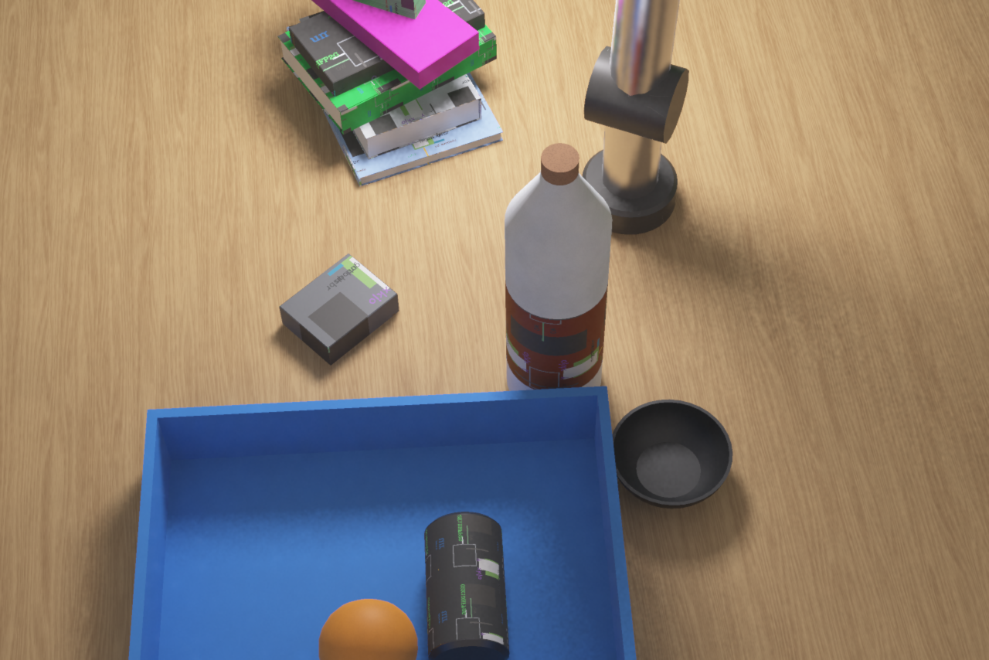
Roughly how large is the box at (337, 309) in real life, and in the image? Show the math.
Real span ≈ 9.3 cm
Edge pixels: (300, 339), (377, 278)
Span in pixels = √((377 - 300)² + (339 - 278)²) = 98 px
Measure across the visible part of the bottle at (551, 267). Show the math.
Real span ≈ 8.5 cm
Edge pixels: (505, 267), (608, 267)
Span in pixels = 608 - 505 = 103 px
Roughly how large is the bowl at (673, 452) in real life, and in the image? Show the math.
Real span ≈ 10.3 cm
Edge pixels: (615, 459), (731, 447)
Span in pixels = √((731 - 615)² + (459 - 447)²) = 117 px
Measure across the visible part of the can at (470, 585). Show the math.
Real span ≈ 6.5 cm
Edge pixels: (425, 587), (504, 585)
Span in pixels = √((504 - 425)² + (587 - 585)²) = 79 px
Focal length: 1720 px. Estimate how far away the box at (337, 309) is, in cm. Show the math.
Depth = focal length × real span / span in pixels = 1720 × 9.3 / 98 = 163.2 cm
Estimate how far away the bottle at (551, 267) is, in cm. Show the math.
Depth = focal length × real span / span in pixels = 1720 × 8.5 / 103 = 141.9 cm
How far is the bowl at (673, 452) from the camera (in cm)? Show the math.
Depth = focal length × real span / span in pixels = 1720 × 10.3 / 117 = 151.4 cm
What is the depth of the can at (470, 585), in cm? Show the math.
Depth = focal length × real span / span in pixels = 1720 × 6.5 / 79 = 141.5 cm
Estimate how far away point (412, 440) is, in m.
1.539
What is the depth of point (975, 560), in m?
1.481
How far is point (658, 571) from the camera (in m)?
1.479
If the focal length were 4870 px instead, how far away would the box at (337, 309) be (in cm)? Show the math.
Depth = focal length × real span / span in pixels = 4870 × 9.3 / 98 = 462.2 cm
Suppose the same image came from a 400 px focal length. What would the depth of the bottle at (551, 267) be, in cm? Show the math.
Depth = focal length × real span / span in pixels = 400 × 8.5 / 103 = 33.0 cm
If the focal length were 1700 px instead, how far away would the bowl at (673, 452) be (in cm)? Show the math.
Depth = focal length × real span / span in pixels = 1700 × 10.3 / 117 = 149.7 cm
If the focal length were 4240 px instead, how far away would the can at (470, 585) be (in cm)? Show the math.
Depth = focal length × real span / span in pixels = 4240 × 6.5 / 79 = 348.9 cm
